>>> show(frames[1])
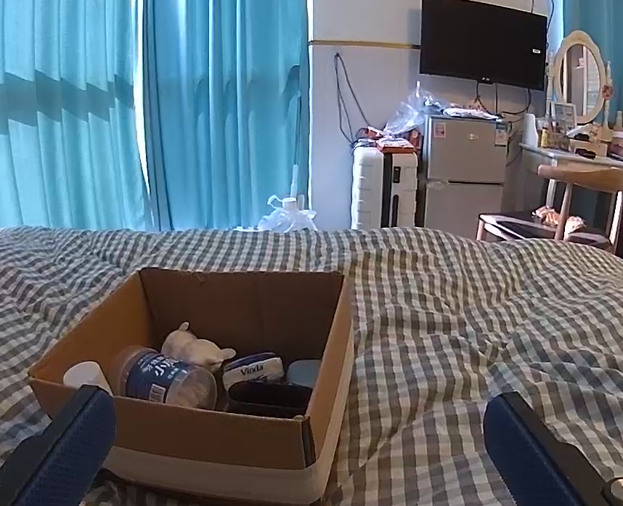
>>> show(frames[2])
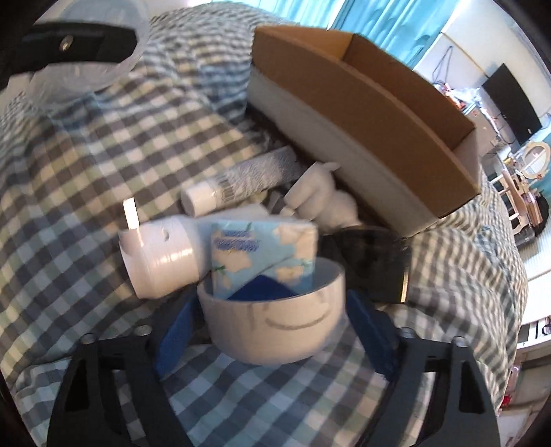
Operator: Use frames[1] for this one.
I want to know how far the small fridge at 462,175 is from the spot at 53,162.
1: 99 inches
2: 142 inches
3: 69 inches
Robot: 3: 69 inches
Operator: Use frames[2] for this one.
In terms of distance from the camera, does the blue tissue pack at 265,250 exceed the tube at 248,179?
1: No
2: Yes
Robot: 1: No
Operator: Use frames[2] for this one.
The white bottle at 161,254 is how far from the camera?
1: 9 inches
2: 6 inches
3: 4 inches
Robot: 3: 4 inches
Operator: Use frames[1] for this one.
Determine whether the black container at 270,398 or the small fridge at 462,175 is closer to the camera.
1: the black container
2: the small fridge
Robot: 1: the black container
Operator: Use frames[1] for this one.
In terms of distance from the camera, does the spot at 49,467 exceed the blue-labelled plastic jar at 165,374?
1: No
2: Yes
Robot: 1: No
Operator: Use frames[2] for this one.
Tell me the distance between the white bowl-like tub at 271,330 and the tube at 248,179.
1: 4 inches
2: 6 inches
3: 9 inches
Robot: 1: 4 inches
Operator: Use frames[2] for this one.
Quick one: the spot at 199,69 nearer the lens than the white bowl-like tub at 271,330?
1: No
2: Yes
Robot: 1: No
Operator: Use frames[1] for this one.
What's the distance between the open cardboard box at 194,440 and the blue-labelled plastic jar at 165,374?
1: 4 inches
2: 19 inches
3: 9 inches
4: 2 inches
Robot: 1: 4 inches
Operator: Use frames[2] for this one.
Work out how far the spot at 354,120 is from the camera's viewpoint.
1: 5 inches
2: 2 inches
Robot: 1: 5 inches
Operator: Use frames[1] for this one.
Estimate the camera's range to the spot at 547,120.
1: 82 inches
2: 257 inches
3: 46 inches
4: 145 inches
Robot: 1: 82 inches
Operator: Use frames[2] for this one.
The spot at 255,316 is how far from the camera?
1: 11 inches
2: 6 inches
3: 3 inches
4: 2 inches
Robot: 3: 3 inches
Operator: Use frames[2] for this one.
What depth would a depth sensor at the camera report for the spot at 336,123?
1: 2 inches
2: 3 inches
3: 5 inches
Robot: 3: 5 inches
